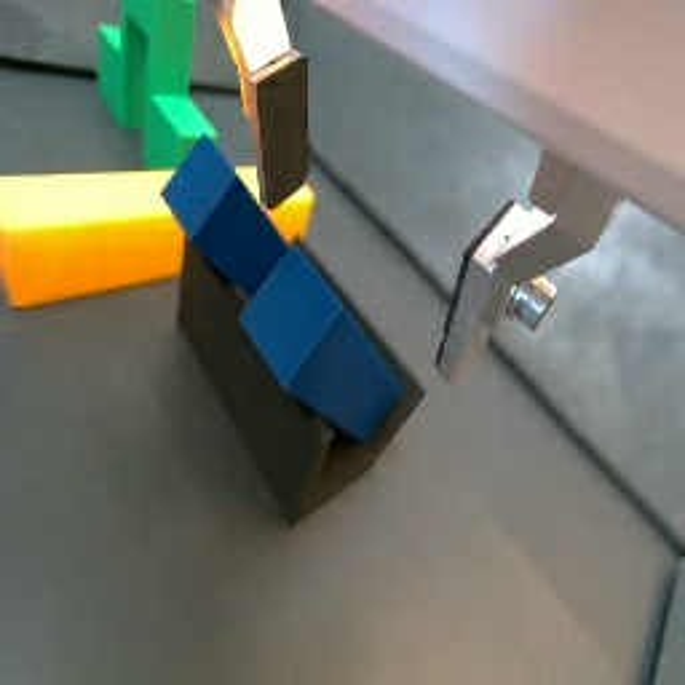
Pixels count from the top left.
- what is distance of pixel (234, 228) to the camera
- 19.0 cm
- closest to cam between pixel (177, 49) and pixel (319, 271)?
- Pixel (319, 271)
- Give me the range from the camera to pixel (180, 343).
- 24.0 cm
